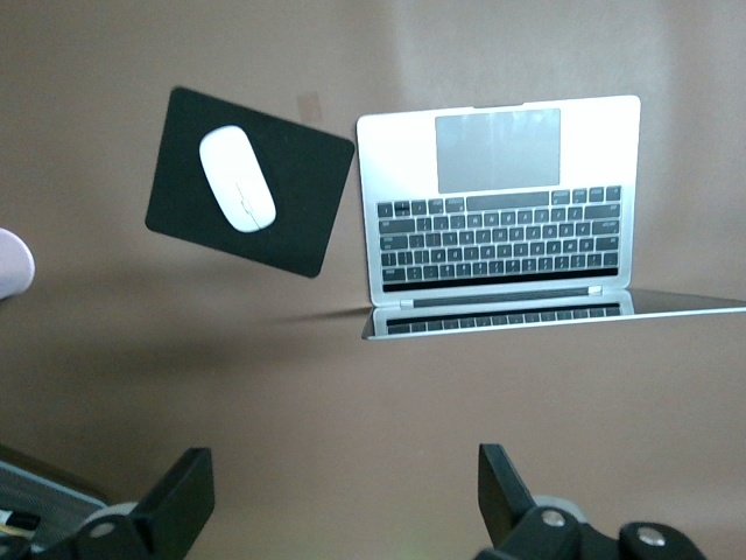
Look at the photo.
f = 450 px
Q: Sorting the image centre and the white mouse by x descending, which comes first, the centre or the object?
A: the centre
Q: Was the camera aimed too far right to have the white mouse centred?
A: yes
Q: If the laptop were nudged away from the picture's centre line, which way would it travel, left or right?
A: right
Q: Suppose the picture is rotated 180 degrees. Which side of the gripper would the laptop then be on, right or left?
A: left
